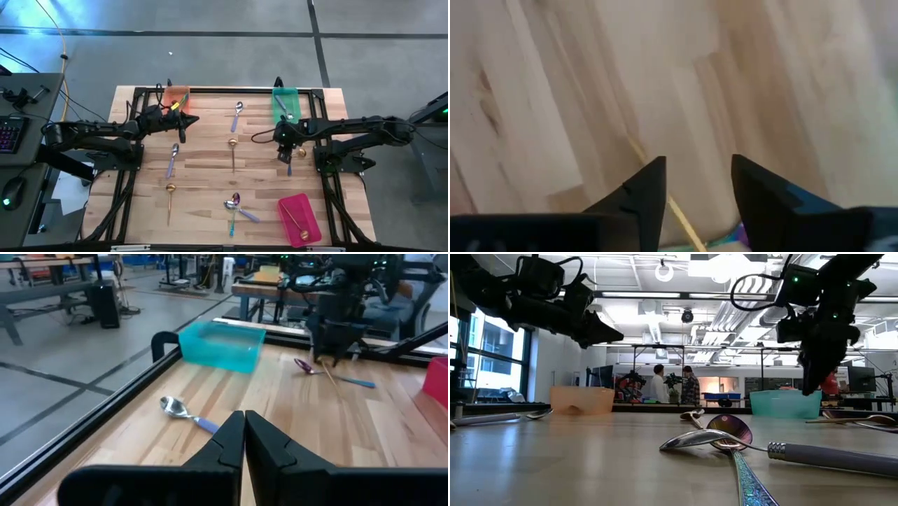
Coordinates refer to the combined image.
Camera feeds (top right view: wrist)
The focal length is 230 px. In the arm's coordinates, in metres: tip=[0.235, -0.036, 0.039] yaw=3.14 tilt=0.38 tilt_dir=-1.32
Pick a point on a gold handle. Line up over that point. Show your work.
Gold handle: pixel (681, 218)
Spot straight below the gripper: (700, 153)
Offset right in the picture ≈ -0.014 m
Offset up in the picture ≈ -0.048 m
Picture right, in the arm's axes = (cos(yaw), sin(yaw)) = (cos(3.14), sin(3.14)) = (-1.000, 0.002)
Picture up, in the arm's axes = (-sin(yaw), cos(yaw)) = (-0.002, -1.000)
Move = offset right · picture right + offset up · picture up = -0.014 · (-1.000, 0.002) + (-0.048) · (-0.002, -1.000) = (0.014, 0.048) m
Goal = tip + move = (0.235, -0.036) + (0.014, 0.048) = (0.249, 0.012) m
Length of the move = √(0.014² + 0.048²) = 0.050 m
Lined up before moving (within 0.02 m)? 0.050 ≥ 0.02, so no
